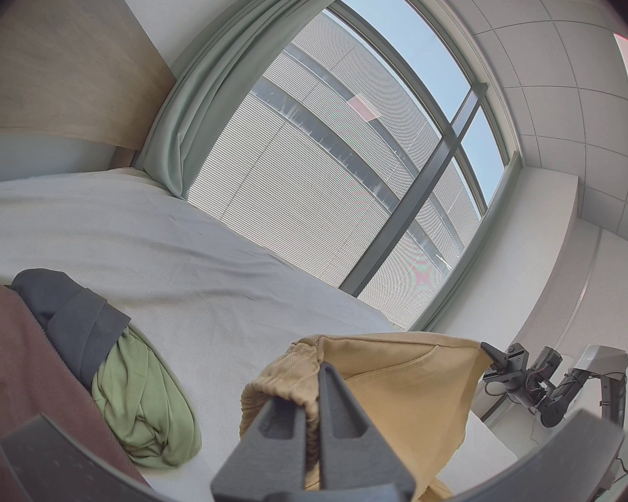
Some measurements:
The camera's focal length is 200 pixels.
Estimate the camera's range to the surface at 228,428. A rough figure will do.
16 cm.
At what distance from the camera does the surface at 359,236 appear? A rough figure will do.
144 cm.
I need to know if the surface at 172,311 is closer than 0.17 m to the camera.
No.
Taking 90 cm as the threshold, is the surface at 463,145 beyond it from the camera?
Yes.
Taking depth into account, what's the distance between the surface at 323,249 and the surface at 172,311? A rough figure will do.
114 cm.
